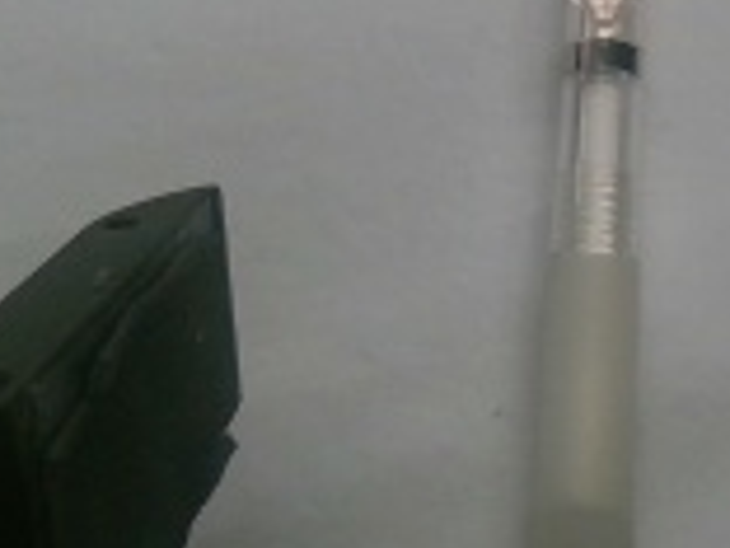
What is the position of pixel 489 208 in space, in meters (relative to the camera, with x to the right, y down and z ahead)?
(0.017, -0.009, 0.139)

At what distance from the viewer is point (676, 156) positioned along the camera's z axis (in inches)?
5.70

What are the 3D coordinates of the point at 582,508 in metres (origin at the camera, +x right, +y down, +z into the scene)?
(0.024, 0.026, 0.111)

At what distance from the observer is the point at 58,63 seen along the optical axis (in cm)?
14.6

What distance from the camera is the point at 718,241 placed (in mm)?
138

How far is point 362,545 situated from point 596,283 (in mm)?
42

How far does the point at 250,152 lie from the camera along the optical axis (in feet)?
0.462

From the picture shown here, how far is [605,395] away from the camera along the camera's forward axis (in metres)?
0.118

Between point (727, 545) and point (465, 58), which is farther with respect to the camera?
point (465, 58)

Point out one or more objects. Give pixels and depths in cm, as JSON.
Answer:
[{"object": "pen", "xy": [591, 302], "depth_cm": 12.4}]

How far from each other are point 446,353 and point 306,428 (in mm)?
19

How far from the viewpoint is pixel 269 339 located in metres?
0.128

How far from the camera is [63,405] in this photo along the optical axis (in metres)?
0.070

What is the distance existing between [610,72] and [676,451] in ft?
0.176

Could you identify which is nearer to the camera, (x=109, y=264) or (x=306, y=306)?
(x=109, y=264)

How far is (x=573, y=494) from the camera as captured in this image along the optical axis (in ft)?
0.368

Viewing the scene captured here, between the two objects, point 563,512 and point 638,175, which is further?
point 638,175

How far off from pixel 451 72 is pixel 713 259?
4.7cm
